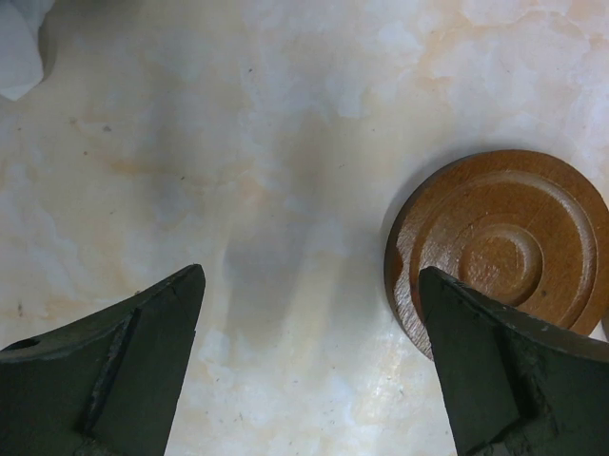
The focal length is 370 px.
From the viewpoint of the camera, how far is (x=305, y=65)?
0.539ft

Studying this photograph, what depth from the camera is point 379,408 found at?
0.606 ft

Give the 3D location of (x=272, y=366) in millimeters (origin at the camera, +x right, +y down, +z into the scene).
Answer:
(-18, 66, 179)

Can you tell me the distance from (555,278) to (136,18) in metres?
0.222

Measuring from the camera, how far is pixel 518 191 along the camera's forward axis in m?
0.167

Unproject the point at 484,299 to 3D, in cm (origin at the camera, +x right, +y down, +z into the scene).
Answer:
(5.0, 2.0, 10.5)

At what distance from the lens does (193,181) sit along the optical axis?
0.167 m

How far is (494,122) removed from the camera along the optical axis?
0.565 ft

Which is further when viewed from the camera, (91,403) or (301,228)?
(301,228)

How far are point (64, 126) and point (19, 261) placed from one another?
6.4 centimetres

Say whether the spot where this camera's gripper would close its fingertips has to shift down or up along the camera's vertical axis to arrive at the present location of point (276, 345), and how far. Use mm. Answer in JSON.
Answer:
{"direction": "down", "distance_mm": 37}

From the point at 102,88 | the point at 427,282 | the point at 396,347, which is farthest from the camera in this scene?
the point at 396,347

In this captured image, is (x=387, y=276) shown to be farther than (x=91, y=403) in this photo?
Yes

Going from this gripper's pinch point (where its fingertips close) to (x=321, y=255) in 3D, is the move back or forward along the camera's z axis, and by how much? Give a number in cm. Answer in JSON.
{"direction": "forward", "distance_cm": 2.5}

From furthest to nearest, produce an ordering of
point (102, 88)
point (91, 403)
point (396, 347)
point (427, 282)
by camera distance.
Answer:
1. point (396, 347)
2. point (102, 88)
3. point (427, 282)
4. point (91, 403)

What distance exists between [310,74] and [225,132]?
46 millimetres

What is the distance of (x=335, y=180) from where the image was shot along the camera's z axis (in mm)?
171

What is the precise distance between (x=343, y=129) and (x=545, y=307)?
0.127 meters

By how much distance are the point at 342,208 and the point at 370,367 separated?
3.13 inches

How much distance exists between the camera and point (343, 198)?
17.2 centimetres

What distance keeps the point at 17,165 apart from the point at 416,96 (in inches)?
7.08

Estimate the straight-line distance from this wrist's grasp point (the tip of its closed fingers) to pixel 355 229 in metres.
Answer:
0.037

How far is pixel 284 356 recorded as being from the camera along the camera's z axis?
0.179 metres

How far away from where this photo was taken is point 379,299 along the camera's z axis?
0.585 ft

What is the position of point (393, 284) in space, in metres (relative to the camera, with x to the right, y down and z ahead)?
(0.038, 0.026, 0.170)

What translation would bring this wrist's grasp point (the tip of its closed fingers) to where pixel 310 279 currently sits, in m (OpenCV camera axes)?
(0.000, 0.005, 0.026)
